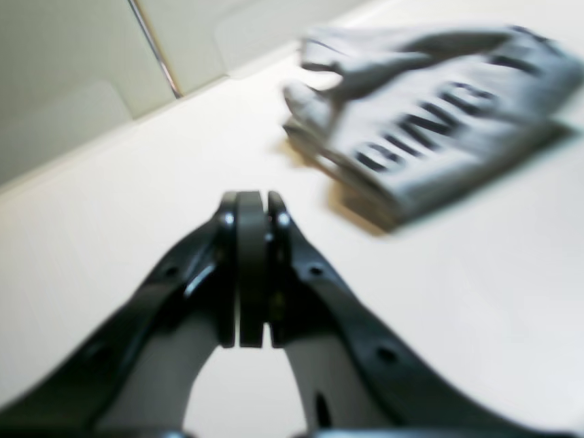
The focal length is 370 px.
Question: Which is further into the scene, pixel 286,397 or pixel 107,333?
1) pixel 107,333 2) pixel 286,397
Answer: 2

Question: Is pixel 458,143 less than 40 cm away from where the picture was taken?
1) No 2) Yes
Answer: 2

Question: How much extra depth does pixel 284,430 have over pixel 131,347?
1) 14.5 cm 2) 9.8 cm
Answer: 2

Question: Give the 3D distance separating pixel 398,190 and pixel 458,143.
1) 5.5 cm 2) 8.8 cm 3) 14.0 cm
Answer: 1

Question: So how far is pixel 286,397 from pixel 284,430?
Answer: 1.5 cm

